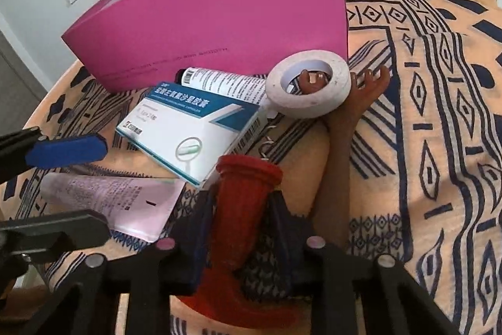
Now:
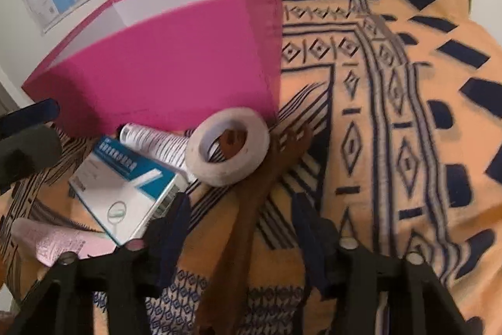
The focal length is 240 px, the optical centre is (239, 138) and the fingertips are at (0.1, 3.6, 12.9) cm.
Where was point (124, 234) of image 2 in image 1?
[202, 170]
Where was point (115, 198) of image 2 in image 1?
[185, 135]
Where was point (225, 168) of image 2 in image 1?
[316, 98]
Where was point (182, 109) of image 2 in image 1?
[250, 53]
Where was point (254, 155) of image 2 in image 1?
[343, 87]
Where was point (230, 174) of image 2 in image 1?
[321, 104]
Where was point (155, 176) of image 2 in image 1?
[234, 109]
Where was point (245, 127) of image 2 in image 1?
[327, 65]
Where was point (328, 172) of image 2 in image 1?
[403, 110]
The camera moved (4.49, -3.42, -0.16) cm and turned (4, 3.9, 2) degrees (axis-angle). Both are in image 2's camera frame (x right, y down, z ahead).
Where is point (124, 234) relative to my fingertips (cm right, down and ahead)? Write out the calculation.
In image 1: (202, 170)
Lens distortion: too large to triangulate
Estimated depth ~ 13.4 cm
Right of the camera ~ -7.4 cm
Down from the camera ~ 6.3 cm
Offset = (right, down, depth) - fingertips = (-7.4, 6.3, 13.4) - (0.1, 3.6, 12.9) = (-7.5, 2.7, 0.5) cm
Between the fingers? no
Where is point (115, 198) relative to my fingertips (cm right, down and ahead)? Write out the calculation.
In image 1: (185, 135)
Lens distortion: too large to triangulate
Estimated depth ~ 15.7 cm
Right of the camera ~ -9.1 cm
Down from the camera ~ 4.5 cm
Offset = (right, down, depth) - fingertips = (-9.1, 4.5, 15.7) - (0.1, 3.6, 12.9) = (-9.2, 0.9, 2.8) cm
Between the fingers? no
